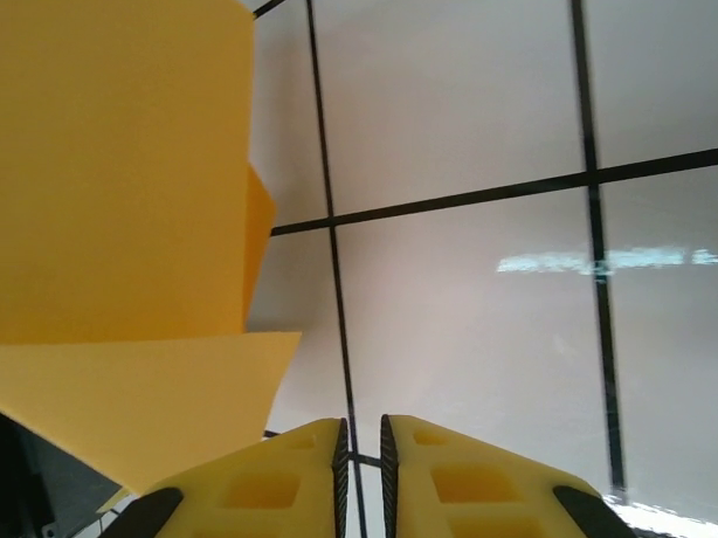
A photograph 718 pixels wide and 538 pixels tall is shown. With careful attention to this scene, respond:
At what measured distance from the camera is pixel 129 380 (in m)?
0.11

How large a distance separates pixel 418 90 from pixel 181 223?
0.09m

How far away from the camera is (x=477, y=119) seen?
0.490 ft

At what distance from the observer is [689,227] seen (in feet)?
0.38

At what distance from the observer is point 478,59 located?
0.15m

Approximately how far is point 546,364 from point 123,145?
13.3 centimetres

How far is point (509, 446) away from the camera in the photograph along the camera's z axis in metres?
0.15

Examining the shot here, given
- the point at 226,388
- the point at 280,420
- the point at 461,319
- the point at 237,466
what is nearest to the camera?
the point at 237,466

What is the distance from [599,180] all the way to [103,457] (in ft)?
0.49

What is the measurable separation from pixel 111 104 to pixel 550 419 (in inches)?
5.92

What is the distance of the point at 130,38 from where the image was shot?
11.3 cm

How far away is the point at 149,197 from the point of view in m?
0.12

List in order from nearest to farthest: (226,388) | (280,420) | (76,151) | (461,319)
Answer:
(76,151) < (226,388) < (461,319) < (280,420)

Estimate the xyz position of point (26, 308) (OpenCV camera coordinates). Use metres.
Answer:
(-0.070, 0.008, 0.096)

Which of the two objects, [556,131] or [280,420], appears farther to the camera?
[280,420]

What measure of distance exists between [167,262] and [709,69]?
0.470 ft

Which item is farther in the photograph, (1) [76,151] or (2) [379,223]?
(2) [379,223]

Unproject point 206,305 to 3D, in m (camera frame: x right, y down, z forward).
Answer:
(-0.043, 0.010, 0.131)

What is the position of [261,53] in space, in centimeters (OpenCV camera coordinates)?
(-4.5, -9.9, 21.1)

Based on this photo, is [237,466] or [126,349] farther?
[126,349]

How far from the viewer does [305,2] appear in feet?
0.63

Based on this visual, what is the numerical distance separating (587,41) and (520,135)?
0.097 ft

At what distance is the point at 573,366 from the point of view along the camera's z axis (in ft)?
0.45
